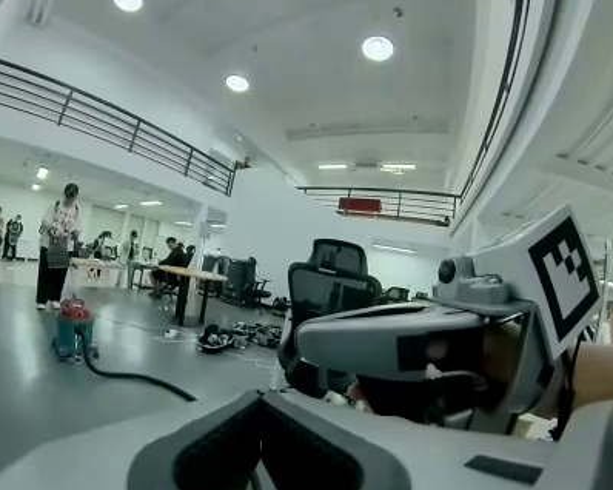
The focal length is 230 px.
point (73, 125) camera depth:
2.79 meters
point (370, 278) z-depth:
1.15 meters
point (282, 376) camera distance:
2.00 meters
